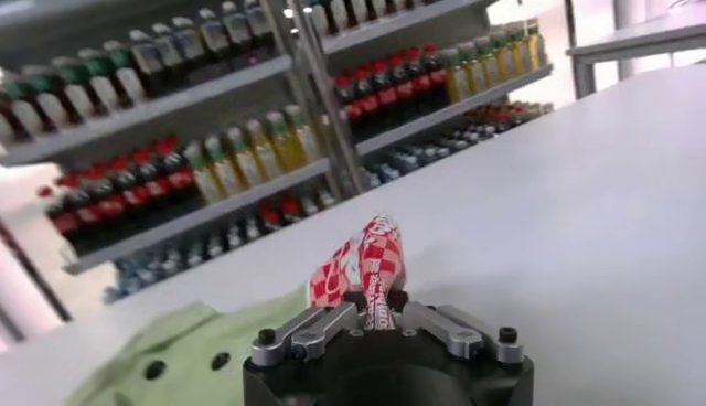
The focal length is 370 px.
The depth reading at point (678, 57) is 2.2 metres.
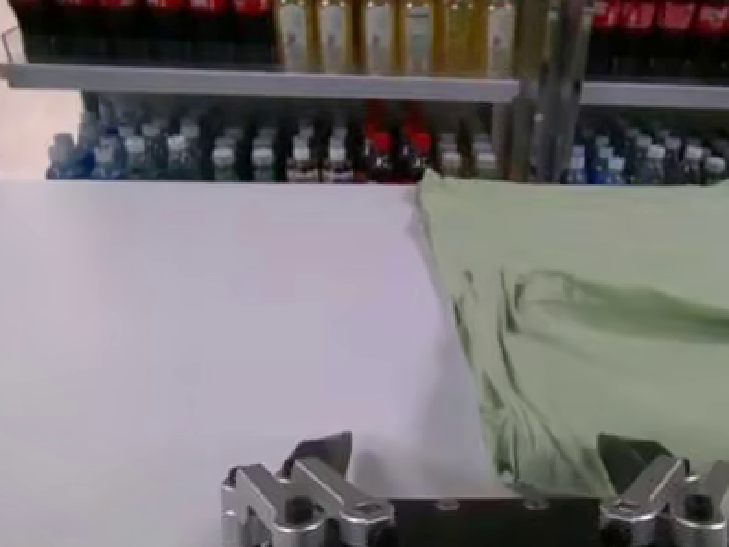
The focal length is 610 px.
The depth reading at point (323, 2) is 1.1 metres.
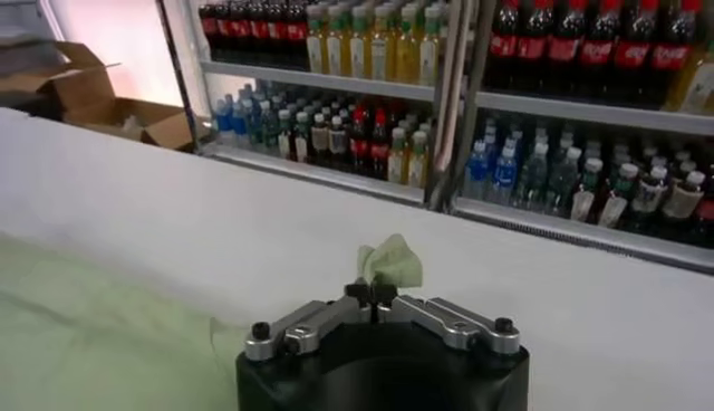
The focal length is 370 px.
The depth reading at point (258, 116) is 1.4 metres.
